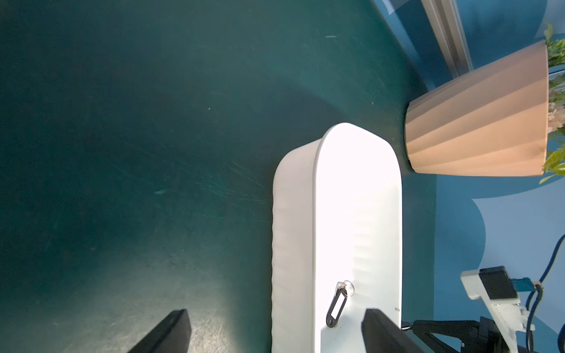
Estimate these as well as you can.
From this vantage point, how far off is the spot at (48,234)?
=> 99 millimeters
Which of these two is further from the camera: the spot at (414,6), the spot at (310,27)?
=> the spot at (414,6)
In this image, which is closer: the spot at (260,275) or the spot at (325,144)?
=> the spot at (325,144)
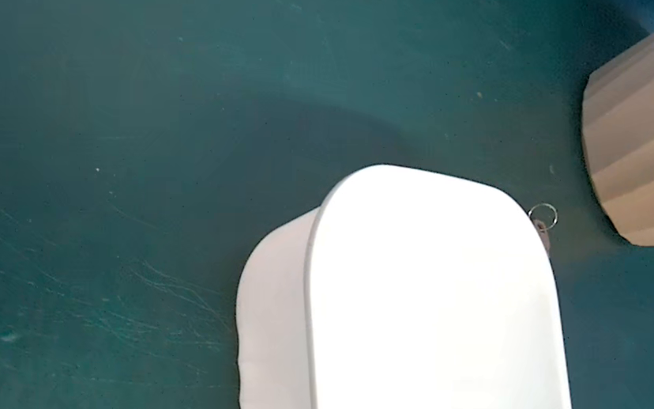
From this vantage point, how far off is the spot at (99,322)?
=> 183 millimeters
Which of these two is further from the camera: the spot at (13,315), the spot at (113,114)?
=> the spot at (113,114)
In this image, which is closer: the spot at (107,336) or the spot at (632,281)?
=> the spot at (107,336)
